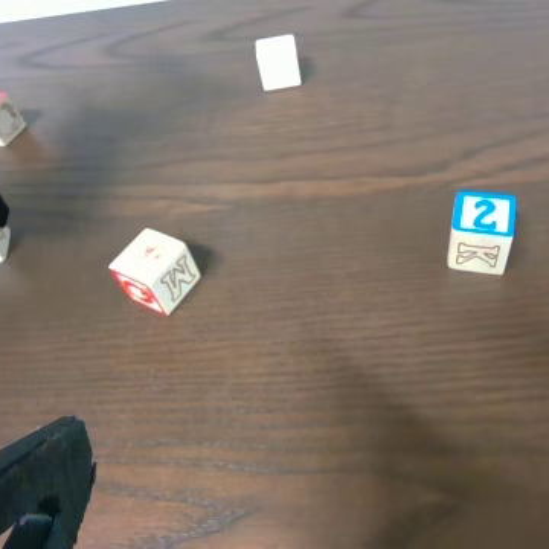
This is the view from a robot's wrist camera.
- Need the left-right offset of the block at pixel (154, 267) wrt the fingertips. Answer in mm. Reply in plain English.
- Compared with the fingertips, the block at pixel (154, 267) sits off to the side by 88 mm left.
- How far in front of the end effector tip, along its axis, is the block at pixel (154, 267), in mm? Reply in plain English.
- Measured along the approach axis, the fingertips are short of the block at pixel (154, 267) by 158 mm.
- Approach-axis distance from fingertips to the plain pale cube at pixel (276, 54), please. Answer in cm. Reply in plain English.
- For the fingertips to be even with the plain pale cube at pixel (276, 54), the arm must advance 34.9 cm.
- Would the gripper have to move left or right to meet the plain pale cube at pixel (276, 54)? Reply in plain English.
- Horizontally, the plain pale cube at pixel (276, 54) is offset from the gripper to the left.
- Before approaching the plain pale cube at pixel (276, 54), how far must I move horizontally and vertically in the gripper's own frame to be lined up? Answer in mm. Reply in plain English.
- To center the plain pale cube at pixel (276, 54) on the tool axis, the gripper moves 40 mm left and 66 mm up.
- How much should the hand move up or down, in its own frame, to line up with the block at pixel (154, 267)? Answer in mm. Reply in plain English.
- For the arm to point straight at the block at pixel (154, 267), its up/down shift in the tool frame is 31 mm down.
